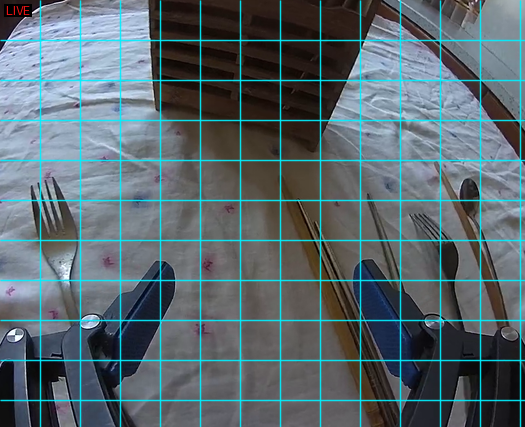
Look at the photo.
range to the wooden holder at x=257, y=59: 0.176 m
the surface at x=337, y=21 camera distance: 0.140 m
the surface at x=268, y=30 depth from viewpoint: 0.153 m
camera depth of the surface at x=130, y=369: 0.070 m
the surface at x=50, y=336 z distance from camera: 0.065 m
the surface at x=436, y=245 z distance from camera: 0.199 m
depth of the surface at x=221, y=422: 0.116 m
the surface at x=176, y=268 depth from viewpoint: 0.156 m
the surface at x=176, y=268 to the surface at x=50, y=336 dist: 0.093 m
